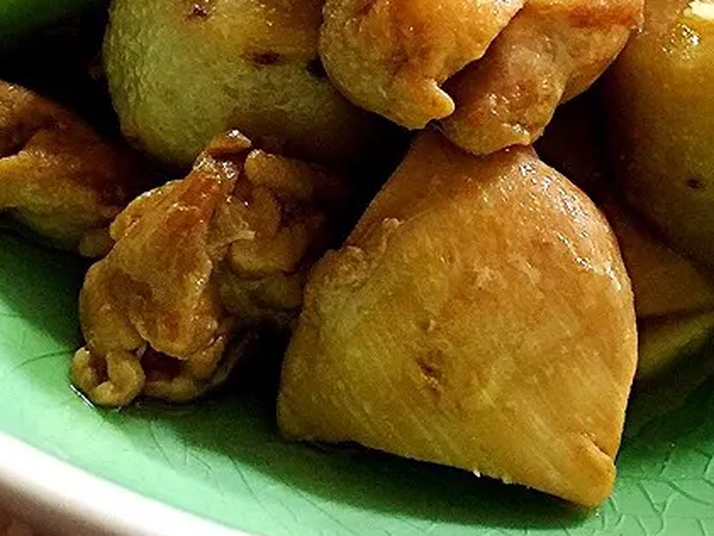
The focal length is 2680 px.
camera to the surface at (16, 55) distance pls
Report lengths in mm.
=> 295 millimetres
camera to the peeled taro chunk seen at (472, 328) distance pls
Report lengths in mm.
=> 257 millimetres
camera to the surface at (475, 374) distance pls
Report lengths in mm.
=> 256 millimetres
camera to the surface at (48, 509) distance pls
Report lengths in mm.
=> 227 millimetres
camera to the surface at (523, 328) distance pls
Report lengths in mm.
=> 257 millimetres
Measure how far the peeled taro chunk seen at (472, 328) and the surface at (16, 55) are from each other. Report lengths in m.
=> 0.066 metres
